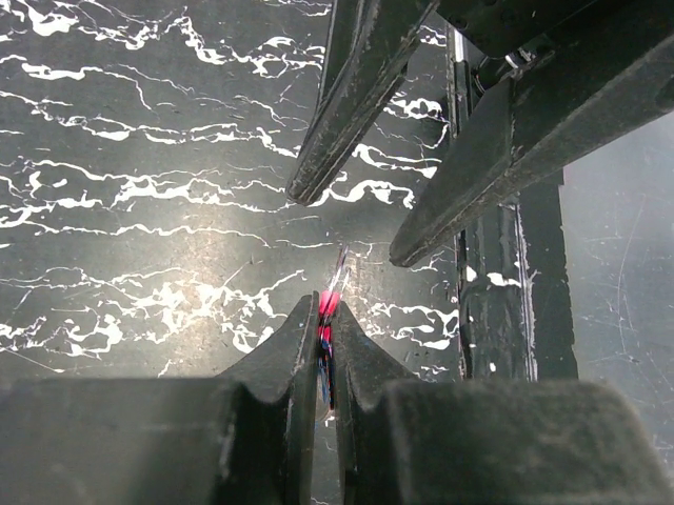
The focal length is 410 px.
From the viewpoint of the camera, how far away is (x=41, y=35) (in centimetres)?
38.7

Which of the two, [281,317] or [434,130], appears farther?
[434,130]

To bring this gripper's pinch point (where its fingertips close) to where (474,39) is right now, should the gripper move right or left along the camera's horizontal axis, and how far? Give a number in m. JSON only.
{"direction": "right", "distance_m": 0.050}

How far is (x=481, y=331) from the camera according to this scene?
0.408m

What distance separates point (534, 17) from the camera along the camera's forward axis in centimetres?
11.7

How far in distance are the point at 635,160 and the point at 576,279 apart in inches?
7.30

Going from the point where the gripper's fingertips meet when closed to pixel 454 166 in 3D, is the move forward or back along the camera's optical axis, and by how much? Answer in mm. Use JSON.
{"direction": "back", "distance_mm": 24}

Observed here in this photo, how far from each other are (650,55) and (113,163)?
1.294 feet

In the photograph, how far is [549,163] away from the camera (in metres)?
0.100

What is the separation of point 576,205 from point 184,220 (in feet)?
1.386

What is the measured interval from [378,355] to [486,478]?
6.2cm

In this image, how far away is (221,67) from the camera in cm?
41.6

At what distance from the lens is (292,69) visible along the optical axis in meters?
0.432

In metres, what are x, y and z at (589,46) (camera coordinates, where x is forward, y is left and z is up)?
(0.096, -0.062, 0.049)

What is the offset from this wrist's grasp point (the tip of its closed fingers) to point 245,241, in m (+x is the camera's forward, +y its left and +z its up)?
(0.233, 0.075, 0.032)

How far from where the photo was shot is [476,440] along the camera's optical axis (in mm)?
31

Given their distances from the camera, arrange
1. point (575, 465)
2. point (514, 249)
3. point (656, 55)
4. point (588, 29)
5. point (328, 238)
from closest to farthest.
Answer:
point (575, 465), point (656, 55), point (588, 29), point (328, 238), point (514, 249)

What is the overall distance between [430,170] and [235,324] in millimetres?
253

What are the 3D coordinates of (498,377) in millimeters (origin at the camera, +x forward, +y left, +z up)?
(402, -166, -119)

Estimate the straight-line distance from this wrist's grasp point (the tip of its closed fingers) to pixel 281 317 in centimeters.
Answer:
23.0

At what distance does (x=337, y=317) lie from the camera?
0.125 m

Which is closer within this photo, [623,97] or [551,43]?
[623,97]

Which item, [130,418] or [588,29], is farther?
[588,29]

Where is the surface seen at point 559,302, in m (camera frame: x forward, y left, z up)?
(0.432, -0.243, -0.050)

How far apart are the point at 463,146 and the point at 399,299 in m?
0.283

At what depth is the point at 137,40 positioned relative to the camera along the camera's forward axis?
405 mm

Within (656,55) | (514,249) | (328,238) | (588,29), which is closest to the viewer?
(656,55)
